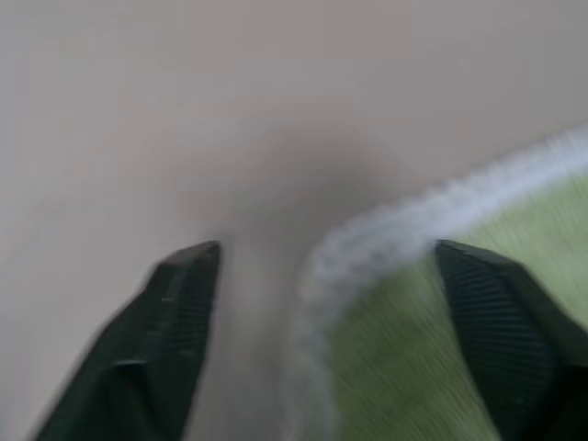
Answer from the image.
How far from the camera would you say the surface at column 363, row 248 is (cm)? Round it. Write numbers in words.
ten centimetres
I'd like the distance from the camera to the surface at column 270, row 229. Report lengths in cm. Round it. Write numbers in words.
eleven centimetres
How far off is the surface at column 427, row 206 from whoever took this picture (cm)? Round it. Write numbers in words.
eleven centimetres
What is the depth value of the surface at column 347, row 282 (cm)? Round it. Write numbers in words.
ten centimetres
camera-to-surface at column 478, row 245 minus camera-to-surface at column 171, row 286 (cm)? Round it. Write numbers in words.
four centimetres
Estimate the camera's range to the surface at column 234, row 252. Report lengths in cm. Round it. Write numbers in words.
ten centimetres
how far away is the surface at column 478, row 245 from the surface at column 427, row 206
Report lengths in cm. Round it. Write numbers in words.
two centimetres
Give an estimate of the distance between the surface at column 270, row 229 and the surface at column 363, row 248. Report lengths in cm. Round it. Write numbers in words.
three centimetres
